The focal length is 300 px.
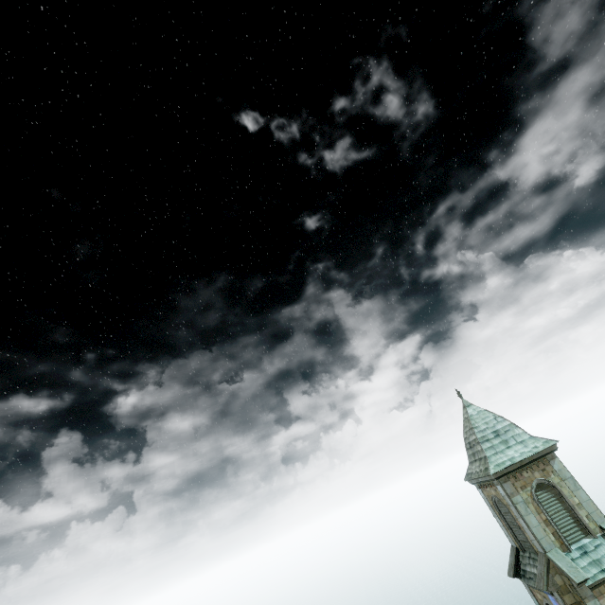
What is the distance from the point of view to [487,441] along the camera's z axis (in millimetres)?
23338

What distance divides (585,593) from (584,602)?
0.48 meters

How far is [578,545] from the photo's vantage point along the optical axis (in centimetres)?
1878

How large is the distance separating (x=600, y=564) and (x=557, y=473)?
4936mm

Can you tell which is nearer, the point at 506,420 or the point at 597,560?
the point at 597,560

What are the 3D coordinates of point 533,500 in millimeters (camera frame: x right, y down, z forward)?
(16746, 13877, 20411)

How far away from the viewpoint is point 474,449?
2453 cm

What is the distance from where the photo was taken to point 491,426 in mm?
24098

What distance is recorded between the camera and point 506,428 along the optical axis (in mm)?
23725

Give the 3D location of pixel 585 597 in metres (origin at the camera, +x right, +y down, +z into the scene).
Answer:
(17.07, 17.31, 16.97)

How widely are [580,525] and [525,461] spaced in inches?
171

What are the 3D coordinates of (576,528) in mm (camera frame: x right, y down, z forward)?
(18739, 15073, 19306)

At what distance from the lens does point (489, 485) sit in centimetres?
2269

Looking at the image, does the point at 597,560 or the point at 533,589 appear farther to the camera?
the point at 533,589

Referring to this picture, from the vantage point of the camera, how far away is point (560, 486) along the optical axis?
67.6 feet

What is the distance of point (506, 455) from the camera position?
22095mm

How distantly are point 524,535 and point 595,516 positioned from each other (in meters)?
4.54

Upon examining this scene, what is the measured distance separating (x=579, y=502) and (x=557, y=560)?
14.2ft

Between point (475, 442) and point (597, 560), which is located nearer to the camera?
point (597, 560)

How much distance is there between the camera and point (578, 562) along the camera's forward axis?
18063mm

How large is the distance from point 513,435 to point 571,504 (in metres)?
4.91
